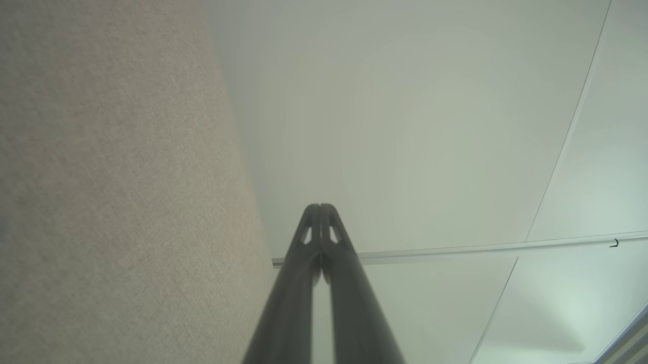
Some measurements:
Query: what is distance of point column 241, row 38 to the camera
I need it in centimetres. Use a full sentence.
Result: The camera is separated from point column 241, row 38 by 62cm.
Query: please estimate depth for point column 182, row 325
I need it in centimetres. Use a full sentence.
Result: Along the camera's viewing axis, point column 182, row 325 is 21cm out.
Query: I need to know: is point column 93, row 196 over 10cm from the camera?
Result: Yes
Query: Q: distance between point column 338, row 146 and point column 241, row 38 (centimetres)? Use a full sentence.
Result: Point column 338, row 146 and point column 241, row 38 sit about 39cm from each other.
